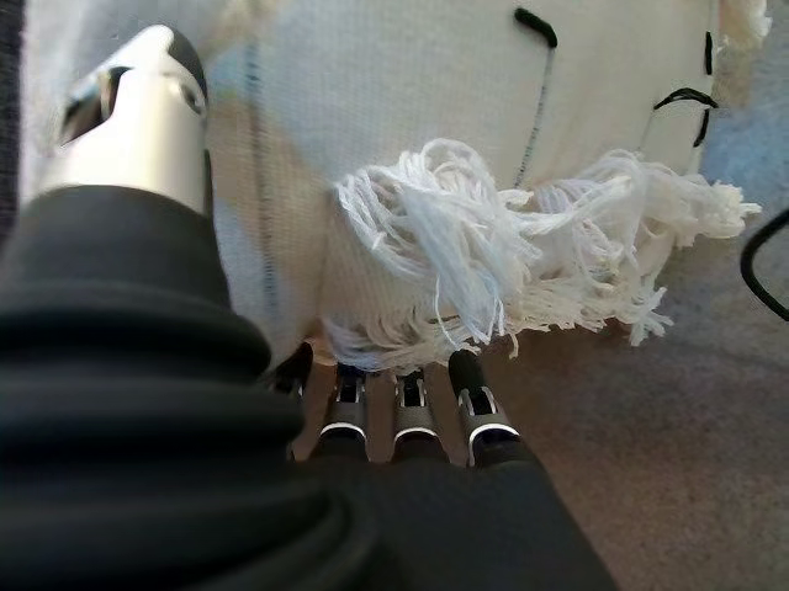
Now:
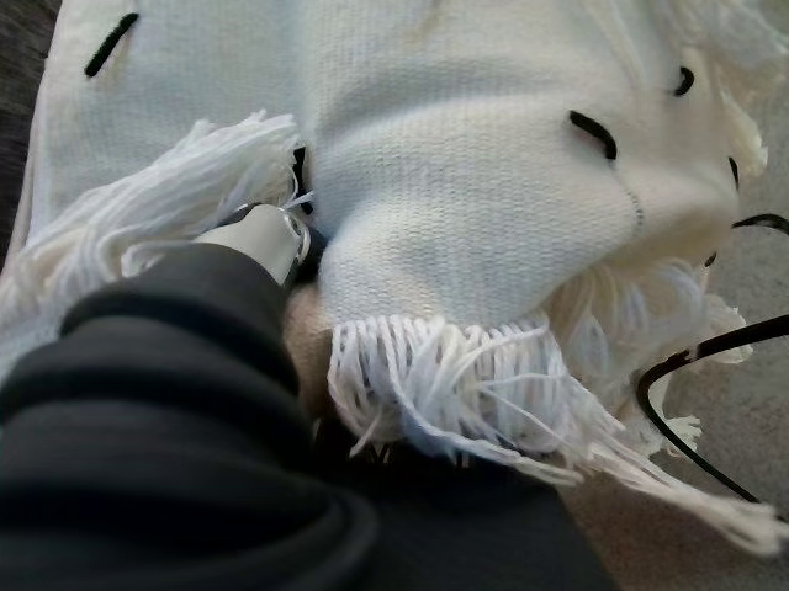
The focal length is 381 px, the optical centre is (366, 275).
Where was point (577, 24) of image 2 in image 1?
out of view
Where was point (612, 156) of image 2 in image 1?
moved
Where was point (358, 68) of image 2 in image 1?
out of view
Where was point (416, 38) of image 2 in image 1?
out of view
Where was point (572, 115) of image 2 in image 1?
moved
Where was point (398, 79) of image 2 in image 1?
out of view
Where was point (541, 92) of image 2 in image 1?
out of view
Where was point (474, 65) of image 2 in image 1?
out of view
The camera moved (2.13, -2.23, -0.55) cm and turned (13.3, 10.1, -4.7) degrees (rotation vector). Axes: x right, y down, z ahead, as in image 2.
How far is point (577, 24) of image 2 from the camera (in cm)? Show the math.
Same point in image 1: out of view, so can't triangulate
Estimated depth: about 10.7 cm
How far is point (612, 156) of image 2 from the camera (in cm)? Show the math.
Same point in image 1: it moved, so can't triangulate
Estimated depth: about 10.1 cm
